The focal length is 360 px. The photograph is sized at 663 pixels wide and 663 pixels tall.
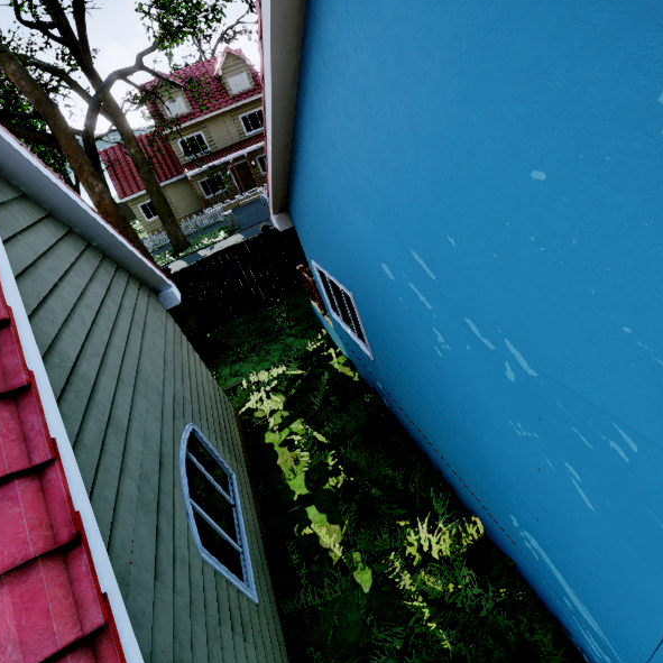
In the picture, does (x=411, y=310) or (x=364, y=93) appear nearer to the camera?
(x=364, y=93)

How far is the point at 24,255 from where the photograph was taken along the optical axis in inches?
124

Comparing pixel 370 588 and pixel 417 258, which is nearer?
pixel 417 258

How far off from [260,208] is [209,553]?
2497 cm

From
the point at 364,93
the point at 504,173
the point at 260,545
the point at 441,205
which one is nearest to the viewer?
the point at 504,173

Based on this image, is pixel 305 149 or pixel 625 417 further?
pixel 305 149

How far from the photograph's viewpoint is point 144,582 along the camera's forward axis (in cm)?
253

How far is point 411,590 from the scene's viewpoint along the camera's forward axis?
15.3 ft

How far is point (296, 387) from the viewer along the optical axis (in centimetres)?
901

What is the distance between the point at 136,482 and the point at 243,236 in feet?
66.5

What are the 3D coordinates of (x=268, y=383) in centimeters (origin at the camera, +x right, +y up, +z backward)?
(-166, -137, -950)

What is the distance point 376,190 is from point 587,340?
6.80 ft

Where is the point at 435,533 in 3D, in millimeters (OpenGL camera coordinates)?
(1484, -2871, -5090)

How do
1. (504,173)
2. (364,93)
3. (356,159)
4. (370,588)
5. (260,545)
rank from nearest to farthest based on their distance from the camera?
(504,173) < (364,93) < (356,159) < (370,588) < (260,545)

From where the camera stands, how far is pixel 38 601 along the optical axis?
5.38 feet

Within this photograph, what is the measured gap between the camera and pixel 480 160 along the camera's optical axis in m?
1.88

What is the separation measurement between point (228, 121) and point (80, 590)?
3149cm

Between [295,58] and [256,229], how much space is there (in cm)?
1961

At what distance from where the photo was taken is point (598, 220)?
1.45 meters

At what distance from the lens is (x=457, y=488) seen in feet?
17.4

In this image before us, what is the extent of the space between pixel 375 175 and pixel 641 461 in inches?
103

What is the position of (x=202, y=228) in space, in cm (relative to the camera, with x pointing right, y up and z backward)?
(-944, 755, -2632)

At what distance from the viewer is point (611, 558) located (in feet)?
8.11
